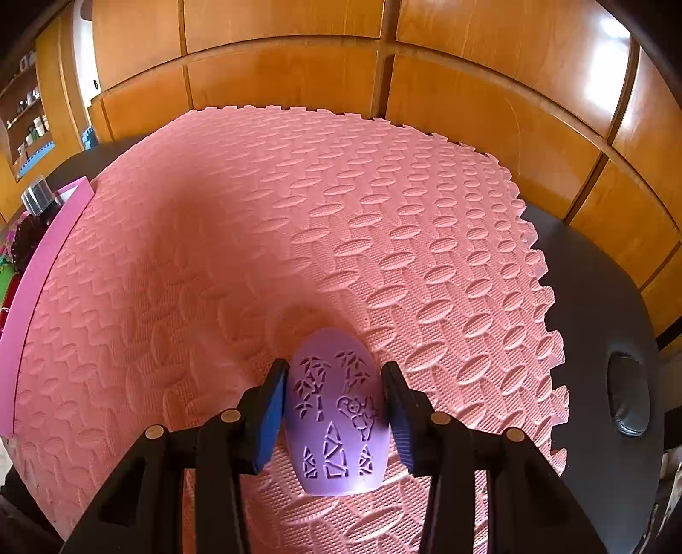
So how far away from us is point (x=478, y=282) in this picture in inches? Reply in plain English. Point (x=478, y=282) lies at roughly 6.6 inches from the camera.
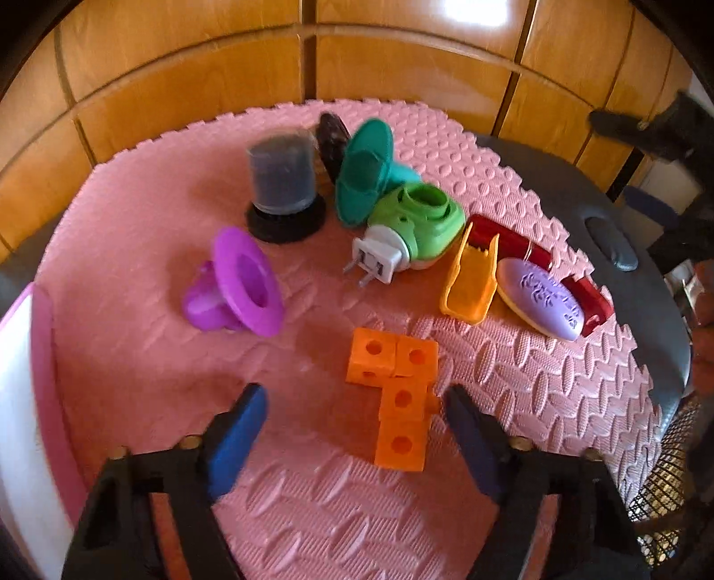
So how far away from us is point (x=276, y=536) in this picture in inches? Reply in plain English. Point (x=276, y=536) lies at roughly 3.5 inches from the camera.
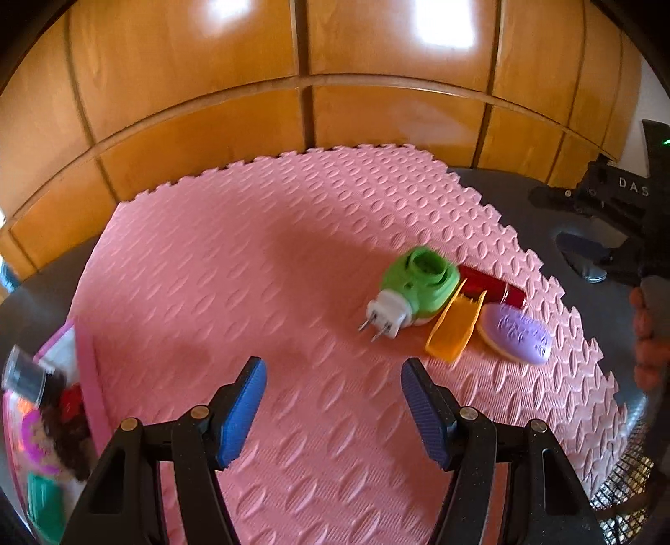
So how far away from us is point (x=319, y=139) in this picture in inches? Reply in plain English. Point (x=319, y=139) lies at roughly 15.1 inches from the camera.
